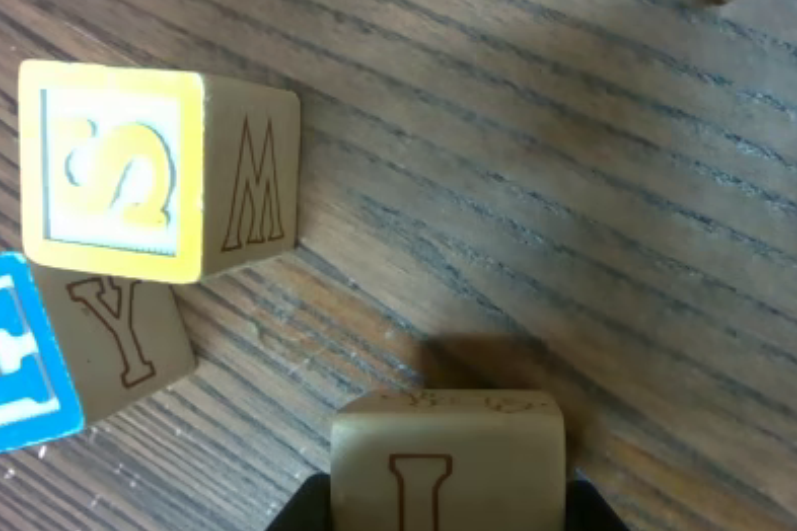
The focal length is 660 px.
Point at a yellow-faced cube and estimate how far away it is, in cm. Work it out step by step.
Location: (159, 146)
Endpoints: (148, 278), (163, 72)
Apparent size = √((163 − 148)² + (278 − 72)²) = 207 px
Actual size ≈ 2.9 cm
Distance = focal length × actual size / apparent size = 660 × 2.9 / 207 = 9.2 cm
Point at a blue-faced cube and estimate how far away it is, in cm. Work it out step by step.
Location: (37, 345)
Endpoints: (10, 254), (70, 432)
Apparent size = √((70 − 10)² + (432 − 254)²) = 188 px
Actual size ≈ 2.9 cm
Distance = focal length × actual size / apparent size = 660 × 2.9 / 188 = 10.2 cm
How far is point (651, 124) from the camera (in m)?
0.109
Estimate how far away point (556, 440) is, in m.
0.085
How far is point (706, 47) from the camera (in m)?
0.106
